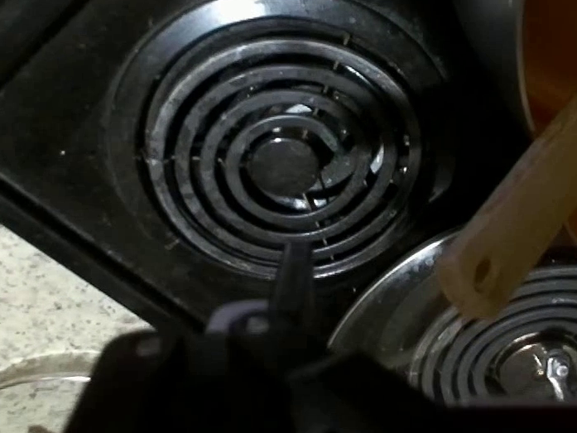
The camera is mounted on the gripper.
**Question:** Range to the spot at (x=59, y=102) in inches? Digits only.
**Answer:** 12.5

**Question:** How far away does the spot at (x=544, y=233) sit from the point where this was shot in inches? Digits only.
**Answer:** 6.6

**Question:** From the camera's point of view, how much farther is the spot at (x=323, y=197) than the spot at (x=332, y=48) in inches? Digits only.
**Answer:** 2.0

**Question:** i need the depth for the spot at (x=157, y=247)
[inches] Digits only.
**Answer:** 14.5

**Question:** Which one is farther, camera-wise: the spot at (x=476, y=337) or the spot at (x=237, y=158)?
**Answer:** spot at (x=476, y=337)

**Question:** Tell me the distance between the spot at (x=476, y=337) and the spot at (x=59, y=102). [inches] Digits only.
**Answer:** 11.3

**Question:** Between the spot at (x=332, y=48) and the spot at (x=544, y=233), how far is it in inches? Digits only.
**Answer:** 6.2

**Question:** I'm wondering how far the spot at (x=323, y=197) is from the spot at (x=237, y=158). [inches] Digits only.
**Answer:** 2.1

